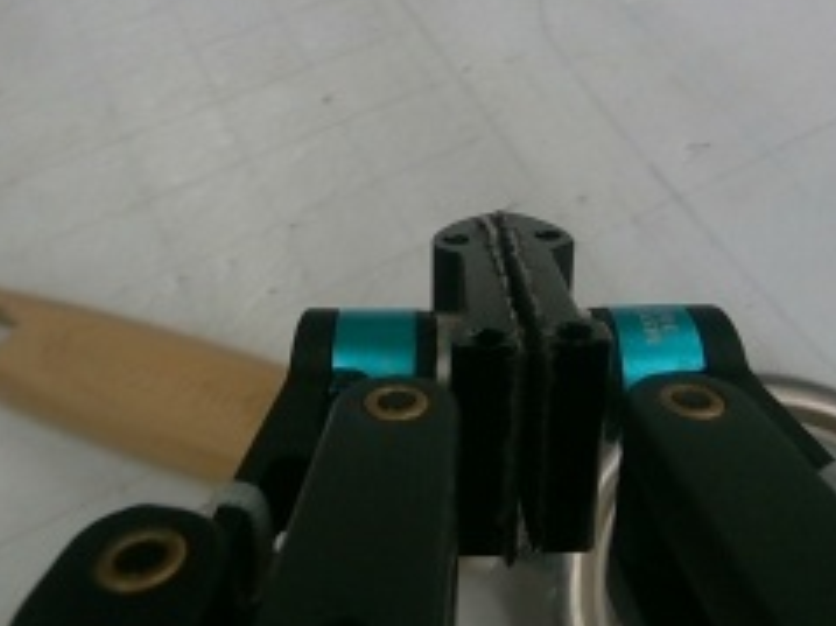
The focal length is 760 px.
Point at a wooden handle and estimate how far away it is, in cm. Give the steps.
Pixel: (134, 382)
Opposite edges: (60, 422), (96, 313)
Size in the image = √((96 − 60)² + (422 − 313)²) = 115 px
Real size ≈ 2.1 cm
Depth = focal length × real size / size in the image = 760 × 2.1 / 115 = 13.9 cm
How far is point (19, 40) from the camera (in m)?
0.197
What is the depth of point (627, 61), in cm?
18.6
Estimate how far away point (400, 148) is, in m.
0.175
